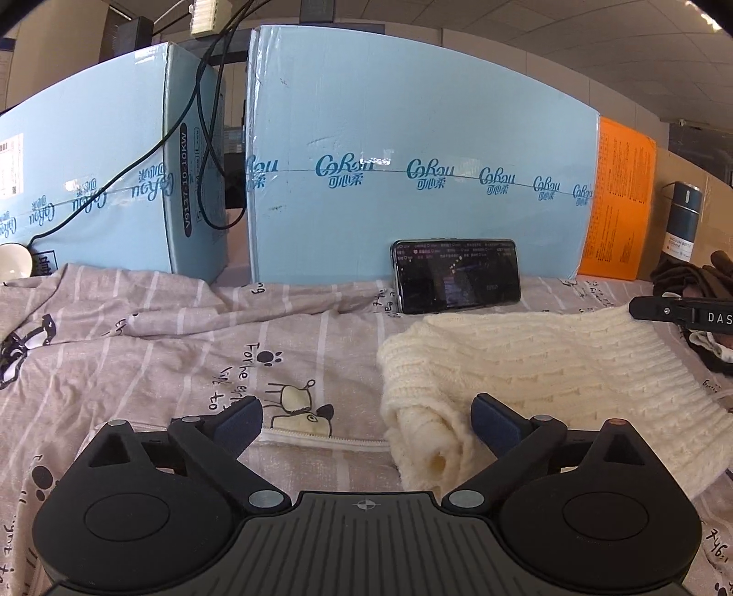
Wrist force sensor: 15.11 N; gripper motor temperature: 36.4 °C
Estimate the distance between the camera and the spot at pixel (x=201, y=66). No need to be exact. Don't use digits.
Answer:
ten inches
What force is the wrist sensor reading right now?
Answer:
15.11 N
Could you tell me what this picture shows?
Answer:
A dark gripper is poised over a striped, patterned sheet with a folded cream knitted garment on it, with a phone and large light blue boxes behind.
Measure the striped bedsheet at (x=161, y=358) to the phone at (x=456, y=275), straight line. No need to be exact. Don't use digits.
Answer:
eleven inches
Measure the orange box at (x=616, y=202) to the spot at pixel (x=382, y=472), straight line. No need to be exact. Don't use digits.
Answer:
twenty-three inches
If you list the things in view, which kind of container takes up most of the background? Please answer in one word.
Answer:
Boxes
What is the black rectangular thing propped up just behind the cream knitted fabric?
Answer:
A phone
